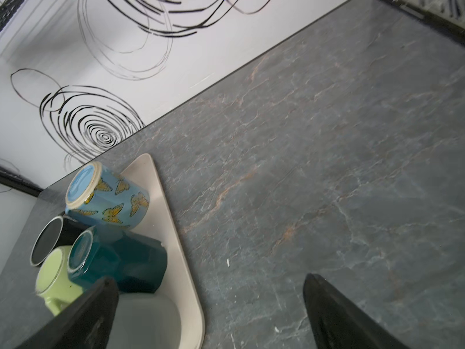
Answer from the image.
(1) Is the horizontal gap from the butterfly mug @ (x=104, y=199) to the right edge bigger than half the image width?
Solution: Yes.
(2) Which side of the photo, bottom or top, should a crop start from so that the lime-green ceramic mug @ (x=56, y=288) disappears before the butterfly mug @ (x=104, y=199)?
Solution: Bottom.
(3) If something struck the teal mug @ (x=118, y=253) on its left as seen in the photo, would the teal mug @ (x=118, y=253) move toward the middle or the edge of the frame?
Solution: The middle.
